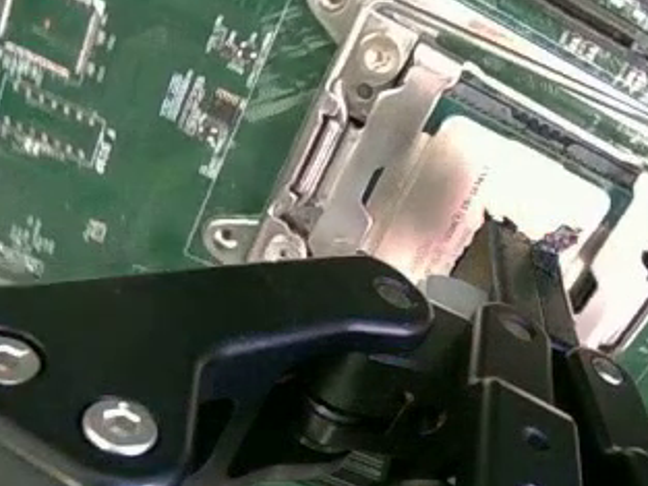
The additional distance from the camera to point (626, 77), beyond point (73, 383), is 80mm.
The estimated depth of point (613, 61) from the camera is 155mm.
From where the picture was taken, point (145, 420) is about 75mm away.
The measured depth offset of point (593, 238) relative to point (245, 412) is 66mm.
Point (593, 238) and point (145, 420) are 115mm apart.
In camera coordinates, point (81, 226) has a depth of 185mm.
